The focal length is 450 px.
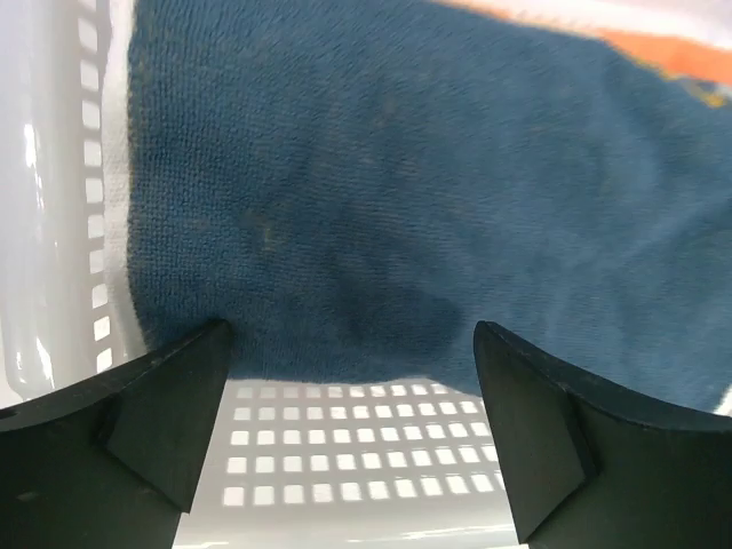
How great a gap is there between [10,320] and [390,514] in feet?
0.432

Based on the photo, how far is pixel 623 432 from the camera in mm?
63

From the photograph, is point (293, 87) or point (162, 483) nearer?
point (162, 483)

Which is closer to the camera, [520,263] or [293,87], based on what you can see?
[293,87]

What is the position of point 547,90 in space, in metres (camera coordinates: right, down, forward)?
(0.057, -0.061, 0.143)

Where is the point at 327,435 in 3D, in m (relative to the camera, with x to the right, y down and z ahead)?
(-0.017, 0.061, 0.178)

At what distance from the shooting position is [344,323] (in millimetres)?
150

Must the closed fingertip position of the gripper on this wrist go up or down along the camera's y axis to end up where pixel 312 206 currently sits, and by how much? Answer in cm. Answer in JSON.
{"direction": "up", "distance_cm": 3.9}

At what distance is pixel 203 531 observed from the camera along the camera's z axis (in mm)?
143

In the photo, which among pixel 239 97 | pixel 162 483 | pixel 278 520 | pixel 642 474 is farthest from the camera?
pixel 278 520

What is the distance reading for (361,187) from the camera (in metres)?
0.135

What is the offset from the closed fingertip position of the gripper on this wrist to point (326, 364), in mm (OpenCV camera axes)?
(-9, 13, 6)

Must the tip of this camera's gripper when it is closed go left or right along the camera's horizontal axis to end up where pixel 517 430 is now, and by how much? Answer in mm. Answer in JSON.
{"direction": "right", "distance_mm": 42}

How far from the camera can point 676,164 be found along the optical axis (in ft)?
0.501

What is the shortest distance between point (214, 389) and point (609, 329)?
155 millimetres

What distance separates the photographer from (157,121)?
0.118 meters

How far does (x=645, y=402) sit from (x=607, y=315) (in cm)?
11.2

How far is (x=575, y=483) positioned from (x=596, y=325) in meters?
0.120

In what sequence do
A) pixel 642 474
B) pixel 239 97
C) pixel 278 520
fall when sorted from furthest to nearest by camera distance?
pixel 278 520 > pixel 239 97 > pixel 642 474

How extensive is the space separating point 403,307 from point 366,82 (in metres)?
0.072

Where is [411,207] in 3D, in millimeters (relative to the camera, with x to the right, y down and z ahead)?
(13, -23, 140)

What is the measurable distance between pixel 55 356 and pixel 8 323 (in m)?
0.014

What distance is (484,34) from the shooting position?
0.446 feet

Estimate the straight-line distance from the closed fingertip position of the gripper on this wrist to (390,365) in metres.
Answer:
0.024

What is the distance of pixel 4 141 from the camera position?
0.108 meters

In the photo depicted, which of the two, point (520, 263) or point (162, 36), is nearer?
point (162, 36)

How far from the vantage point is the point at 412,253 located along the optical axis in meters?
0.147
